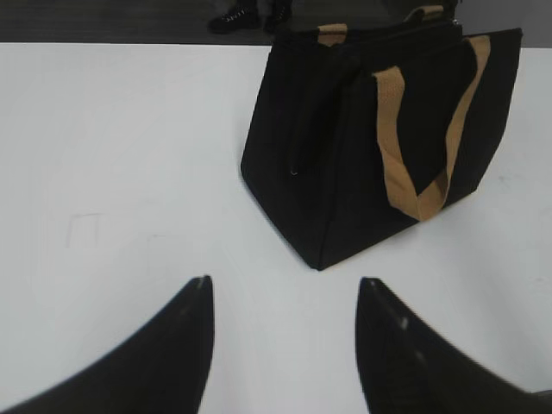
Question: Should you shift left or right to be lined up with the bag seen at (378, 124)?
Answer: Confirmed: right.

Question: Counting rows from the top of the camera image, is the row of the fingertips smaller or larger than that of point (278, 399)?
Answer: The row number is smaller for the fingertips.

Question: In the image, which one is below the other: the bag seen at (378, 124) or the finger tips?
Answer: The finger tips appear below the bag seen at (378, 124) in the image.

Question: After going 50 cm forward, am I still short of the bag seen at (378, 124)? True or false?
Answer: False

